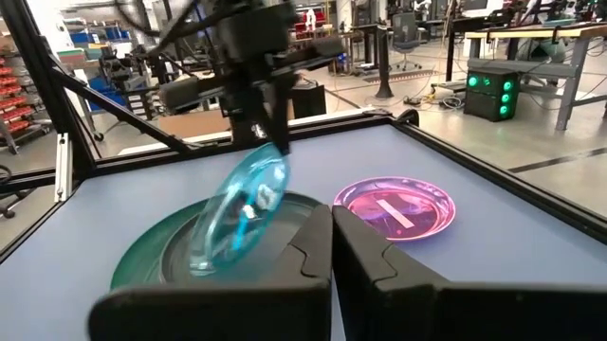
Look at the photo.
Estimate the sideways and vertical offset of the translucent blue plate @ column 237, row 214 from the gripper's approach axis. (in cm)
Left: 7.2 centimeters, down: 8.8 centimeters

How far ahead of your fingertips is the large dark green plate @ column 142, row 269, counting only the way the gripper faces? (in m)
Approximately 0.200 meters

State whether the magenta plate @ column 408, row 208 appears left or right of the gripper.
Right

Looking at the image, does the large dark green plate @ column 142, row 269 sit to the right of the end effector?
No

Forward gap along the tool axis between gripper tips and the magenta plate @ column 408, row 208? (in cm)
Approximately 29.1 centimeters

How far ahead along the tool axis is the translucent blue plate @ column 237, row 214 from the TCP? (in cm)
Approximately 16.2 centimeters

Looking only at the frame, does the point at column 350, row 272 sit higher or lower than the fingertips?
Lower

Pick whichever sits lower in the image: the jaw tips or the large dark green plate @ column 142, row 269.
The large dark green plate @ column 142, row 269

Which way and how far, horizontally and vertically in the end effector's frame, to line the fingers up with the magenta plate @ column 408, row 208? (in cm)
Right: 13.8 centimeters, down: 15.0 centimeters

